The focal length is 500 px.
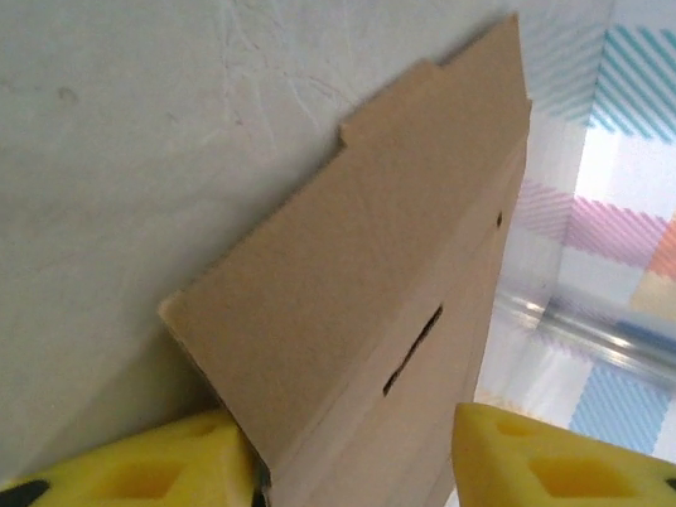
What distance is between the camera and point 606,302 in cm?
55.9

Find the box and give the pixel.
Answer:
(371, 291)

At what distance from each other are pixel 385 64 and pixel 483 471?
0.254ft

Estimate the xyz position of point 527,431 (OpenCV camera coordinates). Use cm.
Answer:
(3.0, 2.8, 7.7)

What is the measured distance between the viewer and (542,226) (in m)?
0.349

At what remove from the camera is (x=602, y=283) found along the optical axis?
1.739 ft

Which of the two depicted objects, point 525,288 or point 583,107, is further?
point 525,288

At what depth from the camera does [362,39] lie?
9.2 cm

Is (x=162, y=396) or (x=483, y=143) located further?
(x=483, y=143)

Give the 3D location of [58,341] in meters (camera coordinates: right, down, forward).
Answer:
(-0.035, 0.011, 0.063)

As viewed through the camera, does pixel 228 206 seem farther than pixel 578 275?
No

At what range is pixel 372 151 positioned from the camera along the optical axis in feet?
0.337

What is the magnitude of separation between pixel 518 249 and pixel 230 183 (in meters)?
0.259

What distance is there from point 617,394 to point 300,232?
2.074 ft

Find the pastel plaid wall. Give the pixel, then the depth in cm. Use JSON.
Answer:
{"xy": [661, 191], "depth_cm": 37.5}

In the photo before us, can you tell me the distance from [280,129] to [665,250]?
1.515ft

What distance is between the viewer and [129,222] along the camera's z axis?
0.065 m

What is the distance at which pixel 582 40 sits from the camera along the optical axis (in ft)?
0.804

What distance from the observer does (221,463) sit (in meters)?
0.070
